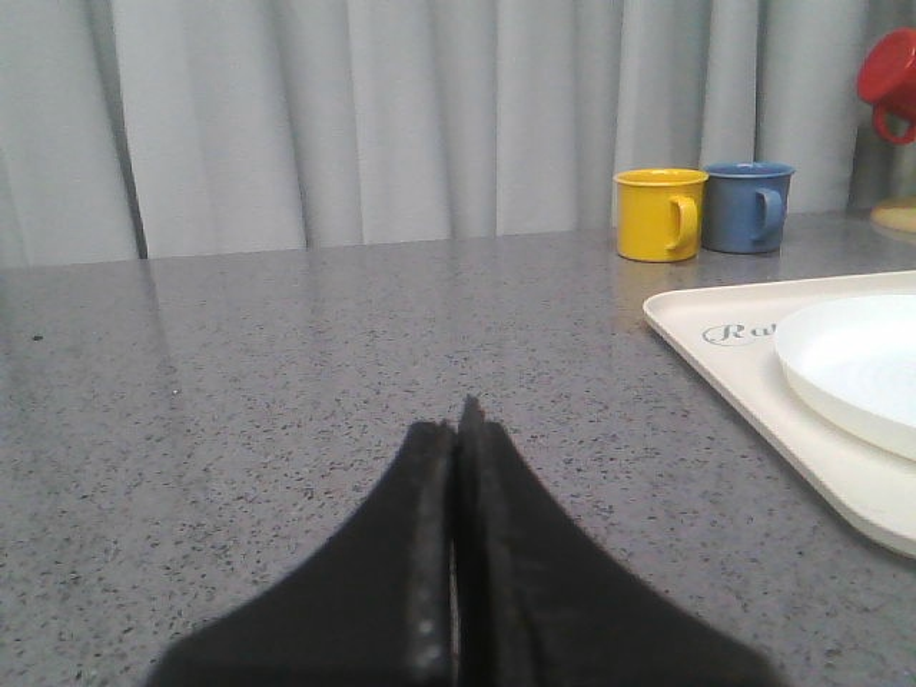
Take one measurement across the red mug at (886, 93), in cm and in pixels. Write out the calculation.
Real size ~ 9.3 cm
Edge pixels: (886, 35), (886, 139)
Apparent size = 139 - 35 = 104 px
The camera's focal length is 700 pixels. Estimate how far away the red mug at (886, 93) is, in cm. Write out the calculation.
Distance from the camera = focal length * real size / apparent size = 700 * 9.3 / 104 = 62.6 cm
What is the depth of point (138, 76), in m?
0.621
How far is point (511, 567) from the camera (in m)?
0.074
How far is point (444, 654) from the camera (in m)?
0.062
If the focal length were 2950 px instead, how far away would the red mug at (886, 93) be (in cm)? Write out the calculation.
Distance from the camera = focal length * real size / apparent size = 2950 * 9.3 / 104 = 263.8 cm
